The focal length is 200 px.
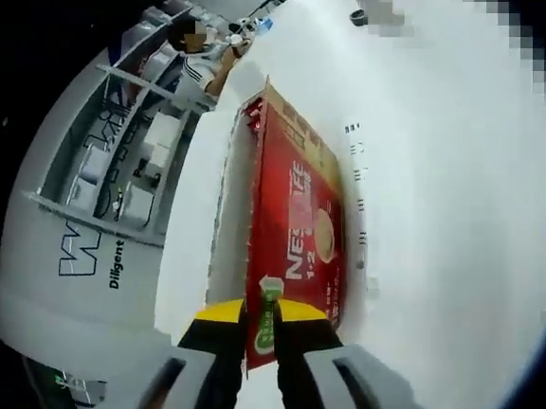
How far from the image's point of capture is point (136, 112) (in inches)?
75.90

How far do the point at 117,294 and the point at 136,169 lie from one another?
4.730 feet

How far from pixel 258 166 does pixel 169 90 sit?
310.8cm

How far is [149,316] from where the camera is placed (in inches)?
64.96

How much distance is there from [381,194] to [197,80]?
4.379 feet

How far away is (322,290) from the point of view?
173 millimetres

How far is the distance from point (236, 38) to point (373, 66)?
3.328 ft

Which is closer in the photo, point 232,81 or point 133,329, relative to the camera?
point 232,81

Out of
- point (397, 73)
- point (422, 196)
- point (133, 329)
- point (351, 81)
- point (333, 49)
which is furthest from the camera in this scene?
point (133, 329)

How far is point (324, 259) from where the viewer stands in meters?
0.190

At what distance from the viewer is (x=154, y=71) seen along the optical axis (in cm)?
181.7

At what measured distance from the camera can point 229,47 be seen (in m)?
0.936

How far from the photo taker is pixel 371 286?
7.68 inches

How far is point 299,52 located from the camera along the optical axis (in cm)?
48.7

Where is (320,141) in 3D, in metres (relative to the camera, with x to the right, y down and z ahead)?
(0.063, -0.083, 0.249)

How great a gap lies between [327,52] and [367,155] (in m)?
0.348

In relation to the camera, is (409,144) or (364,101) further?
(364,101)

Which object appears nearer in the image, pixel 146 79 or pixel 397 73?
pixel 397 73

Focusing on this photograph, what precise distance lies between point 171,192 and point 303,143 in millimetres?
2288

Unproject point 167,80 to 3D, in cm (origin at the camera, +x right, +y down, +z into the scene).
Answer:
(-153.8, -184.7, 223.8)

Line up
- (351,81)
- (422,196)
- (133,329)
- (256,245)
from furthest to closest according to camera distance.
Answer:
(133,329) → (351,81) → (422,196) → (256,245)

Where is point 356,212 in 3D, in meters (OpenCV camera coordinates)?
(0.107, 0.010, 0.240)

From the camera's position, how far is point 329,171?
0.247 m
